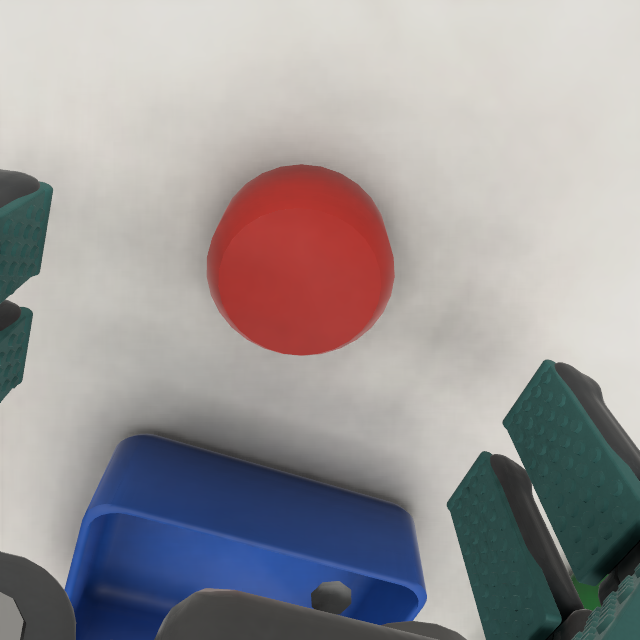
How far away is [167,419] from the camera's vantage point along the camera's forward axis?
0.192 meters

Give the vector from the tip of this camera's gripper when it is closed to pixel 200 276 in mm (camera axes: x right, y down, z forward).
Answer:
(-25, -24, 31)

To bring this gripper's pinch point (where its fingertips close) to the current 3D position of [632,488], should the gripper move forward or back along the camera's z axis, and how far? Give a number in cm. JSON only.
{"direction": "back", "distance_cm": 3.7}

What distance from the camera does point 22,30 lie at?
5.33 inches

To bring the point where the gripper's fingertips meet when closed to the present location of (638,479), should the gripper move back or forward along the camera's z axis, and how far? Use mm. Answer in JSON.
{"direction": "back", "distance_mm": 32}

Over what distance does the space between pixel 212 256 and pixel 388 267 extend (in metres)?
0.044

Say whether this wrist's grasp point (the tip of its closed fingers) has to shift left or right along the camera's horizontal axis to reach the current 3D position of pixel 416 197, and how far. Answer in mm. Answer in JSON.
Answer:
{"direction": "right", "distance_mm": 35}

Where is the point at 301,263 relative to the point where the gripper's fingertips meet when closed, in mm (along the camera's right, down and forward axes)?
(5, -25, 3)

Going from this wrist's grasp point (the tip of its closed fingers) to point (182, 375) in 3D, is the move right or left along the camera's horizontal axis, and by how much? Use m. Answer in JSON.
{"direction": "left", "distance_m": 0.035}

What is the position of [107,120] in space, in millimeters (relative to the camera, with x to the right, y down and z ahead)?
(-54, -51, 145)

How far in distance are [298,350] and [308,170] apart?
0.152 ft

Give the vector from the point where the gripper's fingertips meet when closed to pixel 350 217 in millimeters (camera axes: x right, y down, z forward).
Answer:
(16, -35, -1)

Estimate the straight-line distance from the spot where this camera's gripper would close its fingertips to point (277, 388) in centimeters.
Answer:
5.1

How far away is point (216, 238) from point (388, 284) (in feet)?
0.145

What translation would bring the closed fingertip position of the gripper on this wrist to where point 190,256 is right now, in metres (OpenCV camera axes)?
(-0.028, -0.029, 0.028)

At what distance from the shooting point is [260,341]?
149 millimetres

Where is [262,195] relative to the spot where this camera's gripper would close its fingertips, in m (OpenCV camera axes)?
(-0.004, -0.041, 0.000)

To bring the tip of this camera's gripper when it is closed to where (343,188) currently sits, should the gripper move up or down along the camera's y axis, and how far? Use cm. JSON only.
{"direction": "up", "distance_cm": 4.3}

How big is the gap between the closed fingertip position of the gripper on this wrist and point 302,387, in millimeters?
51

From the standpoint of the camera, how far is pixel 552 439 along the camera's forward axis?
0.121 meters
